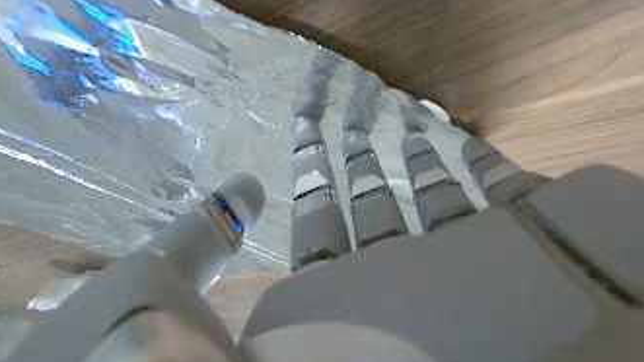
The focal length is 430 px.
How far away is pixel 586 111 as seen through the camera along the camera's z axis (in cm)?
17.6

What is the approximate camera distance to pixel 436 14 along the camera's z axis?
0.140m

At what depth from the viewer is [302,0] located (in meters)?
0.139

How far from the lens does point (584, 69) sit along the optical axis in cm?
15.6

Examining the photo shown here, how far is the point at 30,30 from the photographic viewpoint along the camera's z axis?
15.5 cm

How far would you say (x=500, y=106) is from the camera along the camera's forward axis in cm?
17.8

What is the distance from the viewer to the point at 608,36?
0.141 metres

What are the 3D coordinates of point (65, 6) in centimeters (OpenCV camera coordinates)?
(-8.9, -5.6, 14.5)

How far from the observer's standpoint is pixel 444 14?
0.458 ft

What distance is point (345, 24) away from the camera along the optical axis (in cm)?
14.6

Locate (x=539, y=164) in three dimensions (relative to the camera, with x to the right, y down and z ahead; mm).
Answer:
(108, -8, 214)
